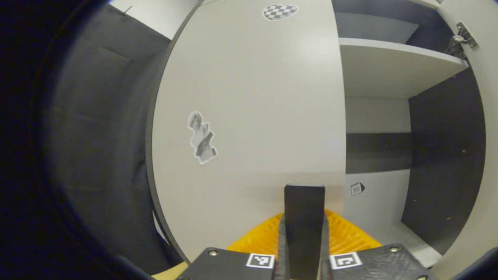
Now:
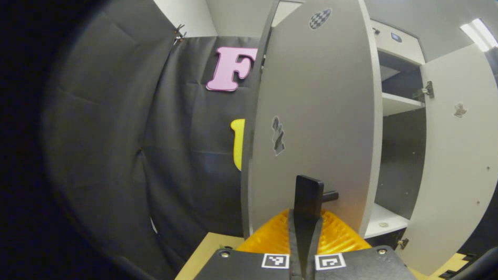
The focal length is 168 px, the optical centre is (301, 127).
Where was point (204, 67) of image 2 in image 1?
hidden
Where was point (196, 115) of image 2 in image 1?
hidden
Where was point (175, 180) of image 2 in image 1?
hidden
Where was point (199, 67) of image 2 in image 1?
hidden
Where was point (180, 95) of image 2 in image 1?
hidden
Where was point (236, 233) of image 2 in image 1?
hidden
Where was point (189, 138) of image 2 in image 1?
hidden
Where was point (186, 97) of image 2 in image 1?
hidden
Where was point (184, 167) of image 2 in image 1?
hidden
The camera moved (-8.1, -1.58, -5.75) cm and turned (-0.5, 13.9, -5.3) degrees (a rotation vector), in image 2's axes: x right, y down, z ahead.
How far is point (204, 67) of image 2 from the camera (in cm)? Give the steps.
In image 1: hidden, so can't triangulate
Depth ≈ 56.5 cm
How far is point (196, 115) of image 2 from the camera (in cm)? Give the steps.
In image 1: hidden, so can't triangulate
Depth ≈ 54.8 cm
